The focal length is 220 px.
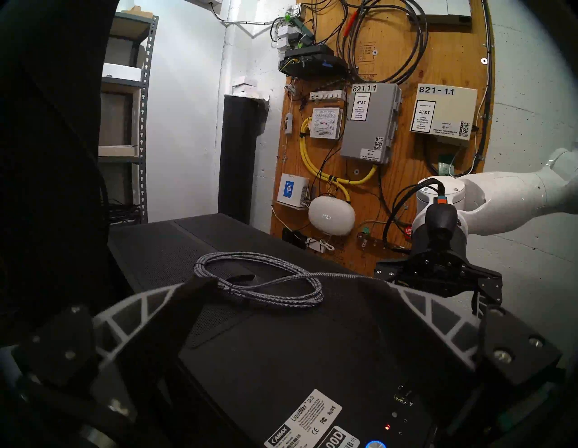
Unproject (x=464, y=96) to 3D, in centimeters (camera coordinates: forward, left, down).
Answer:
(73.6, -71.3, -50.4)

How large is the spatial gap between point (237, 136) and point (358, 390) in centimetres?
163.6

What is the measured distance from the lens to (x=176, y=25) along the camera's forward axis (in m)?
1.193

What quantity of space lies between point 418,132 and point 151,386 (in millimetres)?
1124

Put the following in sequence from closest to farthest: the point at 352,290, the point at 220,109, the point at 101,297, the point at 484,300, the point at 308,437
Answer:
the point at 308,437 → the point at 484,300 → the point at 101,297 → the point at 352,290 → the point at 220,109

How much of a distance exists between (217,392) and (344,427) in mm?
112

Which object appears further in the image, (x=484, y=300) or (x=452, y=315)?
(x=484, y=300)

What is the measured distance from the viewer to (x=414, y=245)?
277 millimetres

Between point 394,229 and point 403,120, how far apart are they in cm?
55.2

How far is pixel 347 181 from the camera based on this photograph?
4.068 feet

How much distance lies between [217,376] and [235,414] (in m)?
0.041

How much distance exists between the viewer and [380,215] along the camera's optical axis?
1169 millimetres

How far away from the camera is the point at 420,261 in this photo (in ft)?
0.819

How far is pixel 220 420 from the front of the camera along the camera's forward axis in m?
0.156

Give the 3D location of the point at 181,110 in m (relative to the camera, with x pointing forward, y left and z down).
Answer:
(1.445, 0.749, -0.785)

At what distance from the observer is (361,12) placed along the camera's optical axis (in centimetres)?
99.8

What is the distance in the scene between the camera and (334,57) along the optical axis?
1006 millimetres

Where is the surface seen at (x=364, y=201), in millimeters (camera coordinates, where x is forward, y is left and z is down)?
(1213, -432, -112)

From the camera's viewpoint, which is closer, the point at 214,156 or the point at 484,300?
the point at 484,300

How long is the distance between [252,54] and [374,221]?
1.572 meters

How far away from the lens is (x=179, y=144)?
1510 mm

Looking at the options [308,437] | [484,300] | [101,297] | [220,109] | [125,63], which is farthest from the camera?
[220,109]

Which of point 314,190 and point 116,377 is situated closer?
point 116,377
